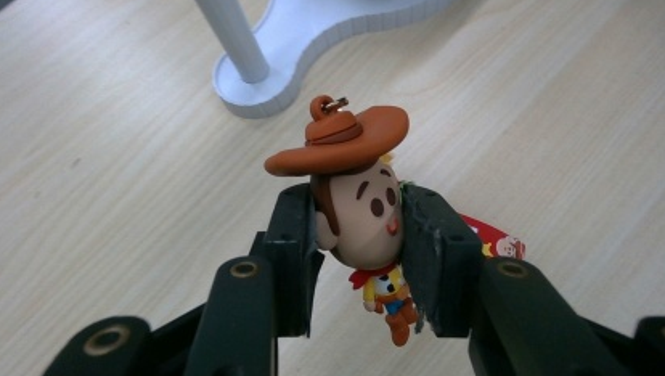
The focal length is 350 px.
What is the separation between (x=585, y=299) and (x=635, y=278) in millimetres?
26

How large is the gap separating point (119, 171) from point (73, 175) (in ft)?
0.121

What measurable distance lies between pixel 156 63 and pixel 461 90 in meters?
0.226

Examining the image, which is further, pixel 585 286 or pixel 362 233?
pixel 585 286

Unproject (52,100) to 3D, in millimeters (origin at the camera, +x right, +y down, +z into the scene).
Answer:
(-221, -69, 271)

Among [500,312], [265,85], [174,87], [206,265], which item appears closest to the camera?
[500,312]

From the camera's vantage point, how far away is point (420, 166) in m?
0.204

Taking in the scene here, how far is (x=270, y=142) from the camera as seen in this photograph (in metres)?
0.226

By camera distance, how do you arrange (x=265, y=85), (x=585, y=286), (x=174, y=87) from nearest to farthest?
(x=585, y=286) < (x=265, y=85) < (x=174, y=87)

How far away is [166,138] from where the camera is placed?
242mm

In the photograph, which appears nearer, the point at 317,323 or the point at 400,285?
the point at 400,285

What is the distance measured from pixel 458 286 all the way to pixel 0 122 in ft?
1.165

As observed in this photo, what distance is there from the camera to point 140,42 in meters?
0.280

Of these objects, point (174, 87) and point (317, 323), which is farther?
point (174, 87)

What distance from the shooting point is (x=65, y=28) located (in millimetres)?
300

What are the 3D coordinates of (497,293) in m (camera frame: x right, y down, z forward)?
(0.029, 0.019, 0.062)

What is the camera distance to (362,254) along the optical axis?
8.5cm

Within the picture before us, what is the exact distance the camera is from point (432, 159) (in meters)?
0.204

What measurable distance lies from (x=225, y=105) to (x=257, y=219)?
3.26 inches

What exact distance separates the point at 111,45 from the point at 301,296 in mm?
307

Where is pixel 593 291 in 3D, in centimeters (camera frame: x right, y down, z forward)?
(12.6, 5.0, 16.8)

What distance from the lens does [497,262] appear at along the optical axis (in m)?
0.071

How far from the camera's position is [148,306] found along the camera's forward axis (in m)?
0.201
